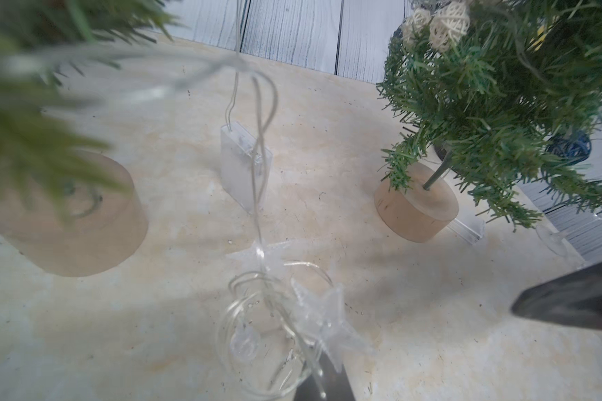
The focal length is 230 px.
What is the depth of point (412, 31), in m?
0.23
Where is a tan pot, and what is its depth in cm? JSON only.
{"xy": [417, 211], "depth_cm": 28.8}
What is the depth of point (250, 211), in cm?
25.6
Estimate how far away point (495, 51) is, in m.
0.18
